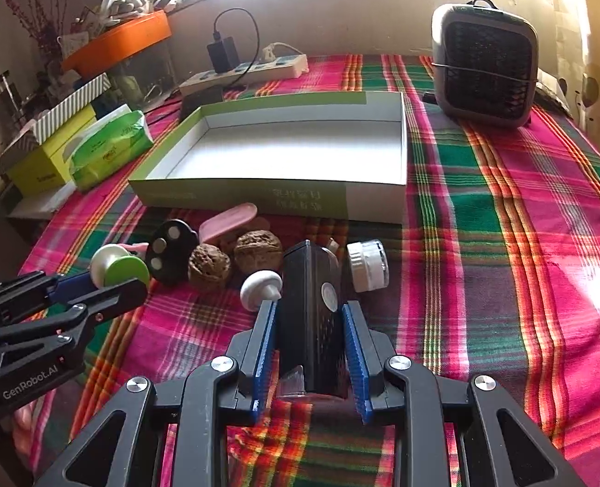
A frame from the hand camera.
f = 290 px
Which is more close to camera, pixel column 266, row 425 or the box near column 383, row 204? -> pixel column 266, row 425
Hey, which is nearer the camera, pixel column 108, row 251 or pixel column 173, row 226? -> pixel column 108, row 251
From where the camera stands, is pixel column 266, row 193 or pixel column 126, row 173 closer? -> pixel column 266, row 193
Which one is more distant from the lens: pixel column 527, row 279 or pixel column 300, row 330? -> pixel column 527, row 279
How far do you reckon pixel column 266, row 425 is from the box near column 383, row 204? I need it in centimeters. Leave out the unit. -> 14.6
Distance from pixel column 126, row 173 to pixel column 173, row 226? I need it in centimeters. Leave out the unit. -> 21.0
